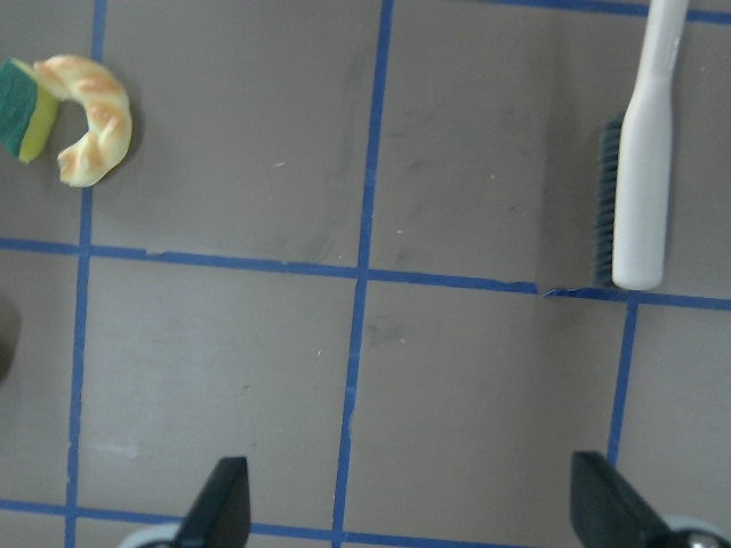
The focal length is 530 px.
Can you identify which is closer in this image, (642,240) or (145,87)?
(642,240)

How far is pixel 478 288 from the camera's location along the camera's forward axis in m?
0.463

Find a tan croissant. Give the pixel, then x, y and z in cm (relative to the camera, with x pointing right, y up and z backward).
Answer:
(91, 113), at (-22.5, 13.3, -43.2)

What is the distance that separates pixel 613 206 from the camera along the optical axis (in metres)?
0.455

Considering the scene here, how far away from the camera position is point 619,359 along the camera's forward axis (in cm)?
46.5

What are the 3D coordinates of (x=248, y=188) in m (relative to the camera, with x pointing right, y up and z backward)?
(-0.103, 0.075, -0.459)

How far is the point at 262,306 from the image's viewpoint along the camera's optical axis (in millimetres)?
467

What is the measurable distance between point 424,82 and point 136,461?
0.422 m

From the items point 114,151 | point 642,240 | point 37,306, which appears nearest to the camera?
point 642,240

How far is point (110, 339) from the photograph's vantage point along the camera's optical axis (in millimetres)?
472

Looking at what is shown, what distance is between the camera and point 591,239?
1.501ft

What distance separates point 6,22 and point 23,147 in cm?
11.9

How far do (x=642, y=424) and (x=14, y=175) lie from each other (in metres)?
0.598

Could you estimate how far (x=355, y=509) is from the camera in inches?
18.95

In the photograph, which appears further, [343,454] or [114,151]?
[343,454]

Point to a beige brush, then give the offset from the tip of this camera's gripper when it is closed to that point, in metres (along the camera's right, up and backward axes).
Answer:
(639, 194), offset (0.193, 0.119, -0.239)

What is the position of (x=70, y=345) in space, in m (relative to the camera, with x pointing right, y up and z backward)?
(-0.265, -0.062, -0.473)

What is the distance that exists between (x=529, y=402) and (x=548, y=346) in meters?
0.053

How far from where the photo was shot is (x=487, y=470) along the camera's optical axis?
0.476 meters
